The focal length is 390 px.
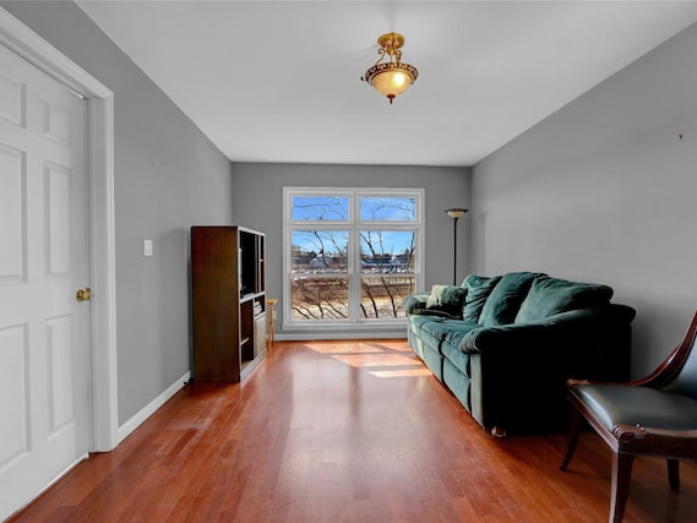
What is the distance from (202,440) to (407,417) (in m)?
1.37

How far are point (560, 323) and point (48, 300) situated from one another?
2.87m

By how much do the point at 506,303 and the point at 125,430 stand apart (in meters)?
3.02

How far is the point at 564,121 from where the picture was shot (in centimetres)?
333

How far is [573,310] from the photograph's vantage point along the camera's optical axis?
2.54 meters

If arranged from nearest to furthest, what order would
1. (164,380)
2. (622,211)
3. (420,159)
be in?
(622,211) < (164,380) < (420,159)

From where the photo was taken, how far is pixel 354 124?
3764 millimetres

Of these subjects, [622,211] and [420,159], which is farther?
[420,159]

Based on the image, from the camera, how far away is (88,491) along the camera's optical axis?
1946 millimetres

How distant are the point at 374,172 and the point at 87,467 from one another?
4.42 metres

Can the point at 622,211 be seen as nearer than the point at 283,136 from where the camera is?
Yes

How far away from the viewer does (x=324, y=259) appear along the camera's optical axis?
5523 millimetres

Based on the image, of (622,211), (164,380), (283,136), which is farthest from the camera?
(283,136)

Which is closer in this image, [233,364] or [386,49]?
[386,49]

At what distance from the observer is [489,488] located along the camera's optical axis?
1.91 meters

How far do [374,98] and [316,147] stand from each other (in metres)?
1.54

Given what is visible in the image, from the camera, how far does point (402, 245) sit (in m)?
5.59

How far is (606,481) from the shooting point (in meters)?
1.94

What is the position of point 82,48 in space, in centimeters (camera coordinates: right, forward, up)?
(-143, 213, 115)

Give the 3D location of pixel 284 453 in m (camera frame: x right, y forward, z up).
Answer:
(-0.37, 2.28, -1.13)

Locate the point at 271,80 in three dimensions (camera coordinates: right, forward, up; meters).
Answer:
(-0.56, 2.86, 1.33)

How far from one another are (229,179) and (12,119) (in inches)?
138

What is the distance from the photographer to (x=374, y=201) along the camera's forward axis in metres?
5.51
